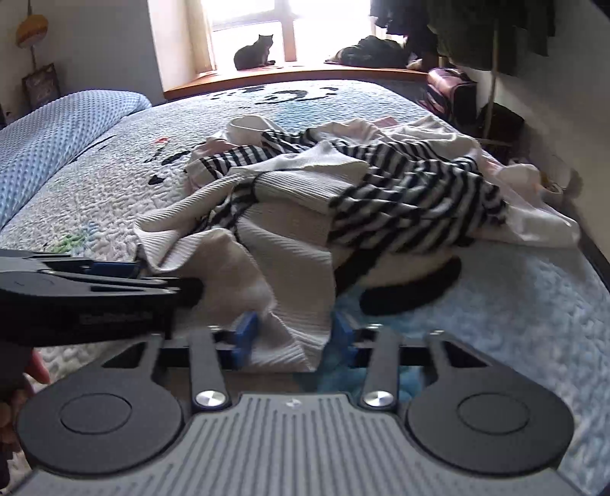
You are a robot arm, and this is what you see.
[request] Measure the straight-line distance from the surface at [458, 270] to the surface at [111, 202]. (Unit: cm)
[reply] 41.6 cm
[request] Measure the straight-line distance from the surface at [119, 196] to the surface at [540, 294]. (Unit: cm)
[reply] 48.8 cm
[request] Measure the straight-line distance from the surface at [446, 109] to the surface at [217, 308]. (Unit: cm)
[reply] 128.8 cm
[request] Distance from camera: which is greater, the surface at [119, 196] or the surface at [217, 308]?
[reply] the surface at [119, 196]
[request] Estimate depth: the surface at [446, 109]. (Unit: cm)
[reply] 100.9 cm
